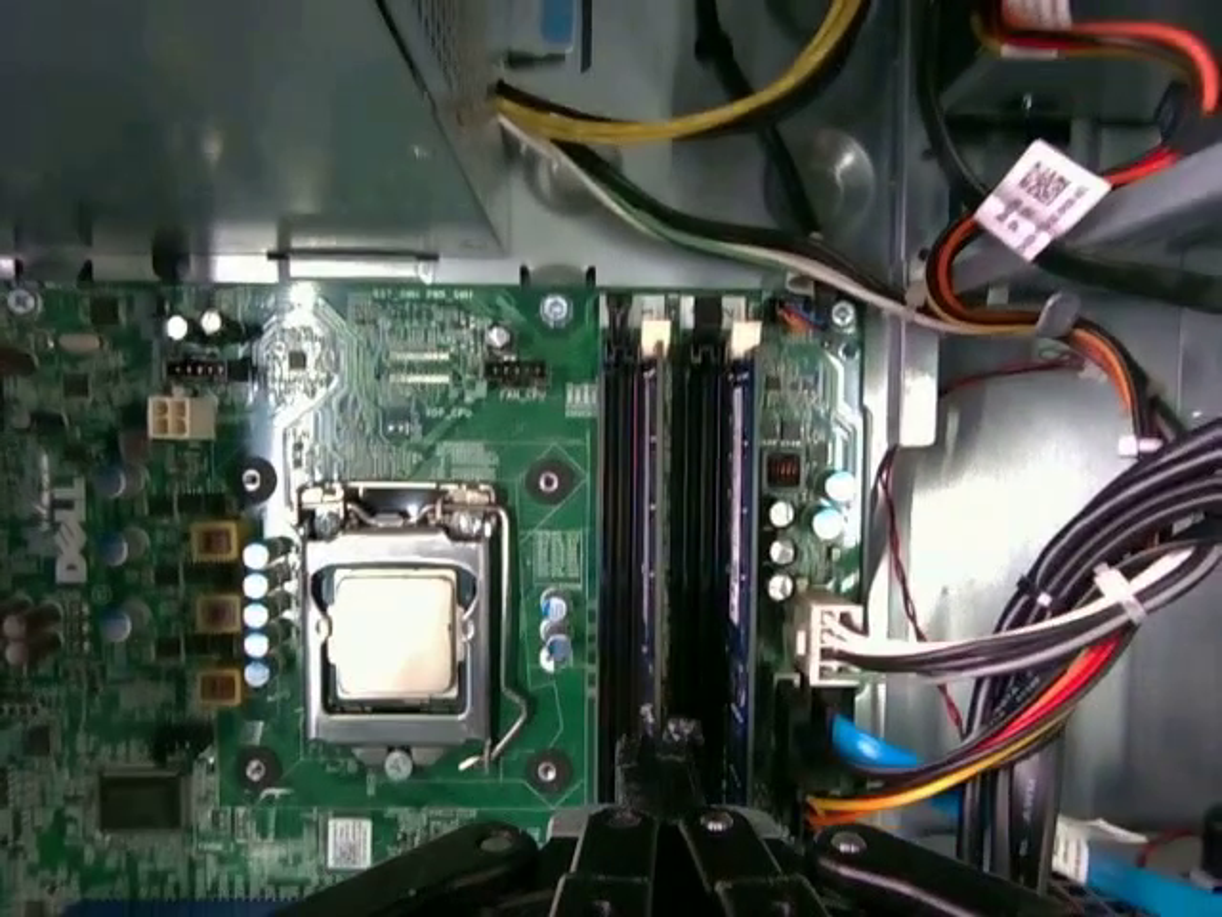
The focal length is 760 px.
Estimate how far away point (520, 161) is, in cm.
19.9
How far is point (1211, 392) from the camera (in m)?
0.148
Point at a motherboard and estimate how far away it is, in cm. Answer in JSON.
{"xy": [363, 553], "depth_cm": 18.7}
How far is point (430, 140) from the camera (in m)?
0.119
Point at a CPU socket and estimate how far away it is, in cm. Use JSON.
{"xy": [405, 581], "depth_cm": 18.7}
